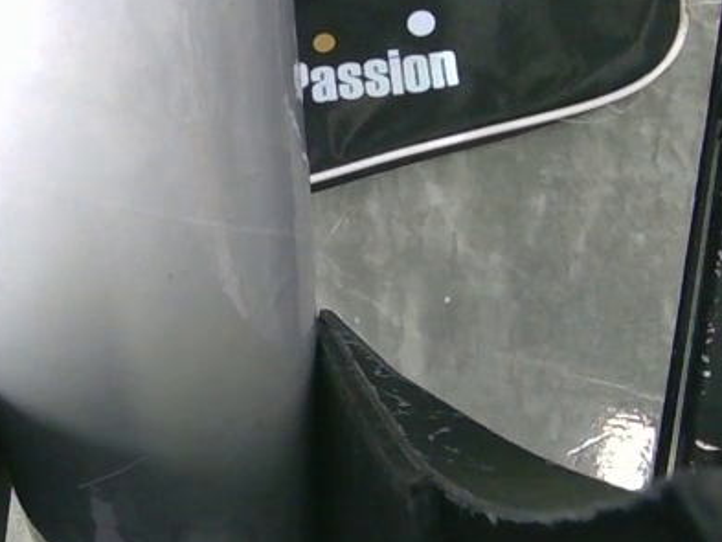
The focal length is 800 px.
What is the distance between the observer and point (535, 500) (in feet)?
0.239

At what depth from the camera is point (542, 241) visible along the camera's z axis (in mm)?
322

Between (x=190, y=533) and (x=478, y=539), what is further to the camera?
(x=190, y=533)

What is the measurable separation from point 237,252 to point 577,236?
0.797ft

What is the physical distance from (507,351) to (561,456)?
1.64 inches

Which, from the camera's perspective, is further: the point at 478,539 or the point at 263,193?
the point at 263,193

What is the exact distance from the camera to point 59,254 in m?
0.088

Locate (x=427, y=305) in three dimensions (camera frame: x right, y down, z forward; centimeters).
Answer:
(2.4, 1.3, 32.0)

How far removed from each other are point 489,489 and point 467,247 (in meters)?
0.249

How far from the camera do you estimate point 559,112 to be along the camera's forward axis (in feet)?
1.016

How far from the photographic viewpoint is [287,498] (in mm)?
125

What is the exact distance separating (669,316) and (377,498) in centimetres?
24.8

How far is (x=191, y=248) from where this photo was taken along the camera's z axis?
94 mm

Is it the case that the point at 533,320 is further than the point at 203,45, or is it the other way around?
the point at 533,320

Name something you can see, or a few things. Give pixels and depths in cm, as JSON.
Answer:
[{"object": "whitish tube", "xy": [72, 153], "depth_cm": 8.3}]

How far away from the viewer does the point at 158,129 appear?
0.282 ft

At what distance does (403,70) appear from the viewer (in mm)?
316

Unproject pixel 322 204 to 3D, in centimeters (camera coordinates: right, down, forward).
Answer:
(-1.7, -2.7, 32.6)
